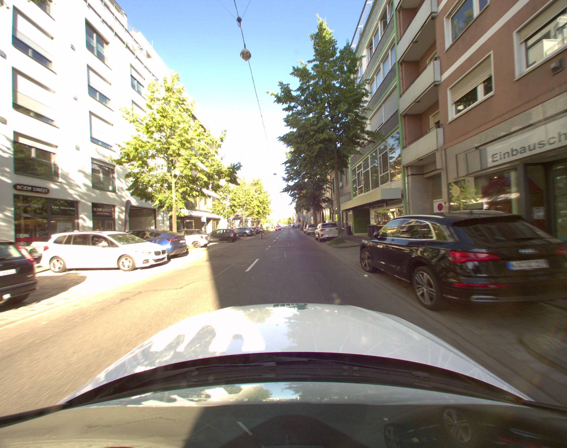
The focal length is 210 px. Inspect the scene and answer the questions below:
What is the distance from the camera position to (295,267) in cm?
740

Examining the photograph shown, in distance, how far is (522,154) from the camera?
5.81m

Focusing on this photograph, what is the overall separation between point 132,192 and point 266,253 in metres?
13.3

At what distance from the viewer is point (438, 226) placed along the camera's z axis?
360 centimetres

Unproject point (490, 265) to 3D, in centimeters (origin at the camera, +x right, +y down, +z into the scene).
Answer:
(287, 60, 300)

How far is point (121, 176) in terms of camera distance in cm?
1613

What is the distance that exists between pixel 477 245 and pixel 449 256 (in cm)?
36

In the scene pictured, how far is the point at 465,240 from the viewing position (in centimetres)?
321

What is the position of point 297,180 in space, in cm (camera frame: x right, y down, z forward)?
(125, -503, 2574)

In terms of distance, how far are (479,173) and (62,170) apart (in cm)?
1981

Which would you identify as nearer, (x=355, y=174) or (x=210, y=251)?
(x=210, y=251)

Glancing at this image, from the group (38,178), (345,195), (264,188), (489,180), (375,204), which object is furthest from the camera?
(264,188)

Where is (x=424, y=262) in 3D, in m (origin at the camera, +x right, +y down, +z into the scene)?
(2.43, 0.70, 3.75)

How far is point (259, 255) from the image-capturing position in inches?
414

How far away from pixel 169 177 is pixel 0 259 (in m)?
11.0

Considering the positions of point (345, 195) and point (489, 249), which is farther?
point (345, 195)

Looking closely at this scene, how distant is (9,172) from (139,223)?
38.2 feet

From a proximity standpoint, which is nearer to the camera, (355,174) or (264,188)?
(355,174)

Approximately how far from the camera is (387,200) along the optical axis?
13.9 metres

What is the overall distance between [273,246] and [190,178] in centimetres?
711

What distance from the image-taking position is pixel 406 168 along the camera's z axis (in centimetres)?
1166

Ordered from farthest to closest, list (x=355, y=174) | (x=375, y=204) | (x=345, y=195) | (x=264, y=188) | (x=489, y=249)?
(x=264, y=188), (x=345, y=195), (x=355, y=174), (x=375, y=204), (x=489, y=249)

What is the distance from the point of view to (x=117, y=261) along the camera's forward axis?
8264 millimetres
